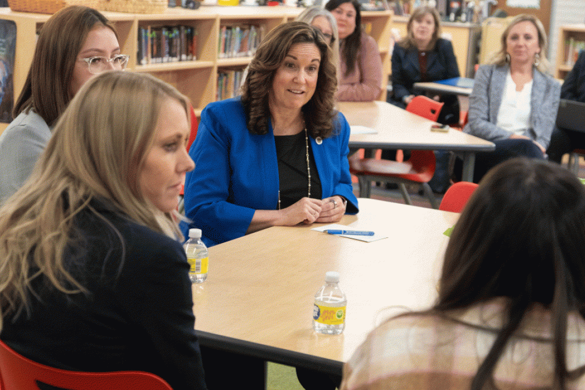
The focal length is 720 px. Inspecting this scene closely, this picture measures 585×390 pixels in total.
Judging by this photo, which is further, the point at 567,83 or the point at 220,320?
the point at 567,83

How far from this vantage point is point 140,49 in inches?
209

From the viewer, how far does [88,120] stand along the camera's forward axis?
1260mm

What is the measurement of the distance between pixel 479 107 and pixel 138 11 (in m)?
2.43

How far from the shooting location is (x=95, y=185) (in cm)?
125

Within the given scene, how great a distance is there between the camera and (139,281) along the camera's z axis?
1.21m

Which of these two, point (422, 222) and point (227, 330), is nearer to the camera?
point (227, 330)

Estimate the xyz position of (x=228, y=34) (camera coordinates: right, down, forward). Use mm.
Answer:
(-535, -1355, 6104)

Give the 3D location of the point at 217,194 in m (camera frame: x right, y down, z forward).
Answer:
(-0.27, 0.00, 2.56)

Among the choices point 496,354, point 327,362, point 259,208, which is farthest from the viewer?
point 259,208

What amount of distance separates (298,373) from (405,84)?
456 cm

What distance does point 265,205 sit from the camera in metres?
2.64

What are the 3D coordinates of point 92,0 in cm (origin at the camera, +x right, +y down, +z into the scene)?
(-131, -127, 476)

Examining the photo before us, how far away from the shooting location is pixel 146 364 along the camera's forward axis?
4.24 feet

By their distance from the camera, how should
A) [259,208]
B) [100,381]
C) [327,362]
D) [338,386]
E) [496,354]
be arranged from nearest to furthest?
[496,354] → [100,381] → [327,362] → [338,386] → [259,208]

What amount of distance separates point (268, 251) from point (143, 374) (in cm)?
105

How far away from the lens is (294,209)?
8.28 feet

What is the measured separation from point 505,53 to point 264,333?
12.8 feet

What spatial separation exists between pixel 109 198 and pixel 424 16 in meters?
5.64

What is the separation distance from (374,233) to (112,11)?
128 inches

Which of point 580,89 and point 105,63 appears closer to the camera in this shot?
point 105,63

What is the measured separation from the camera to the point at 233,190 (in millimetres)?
2627

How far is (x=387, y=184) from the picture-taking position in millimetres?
6253
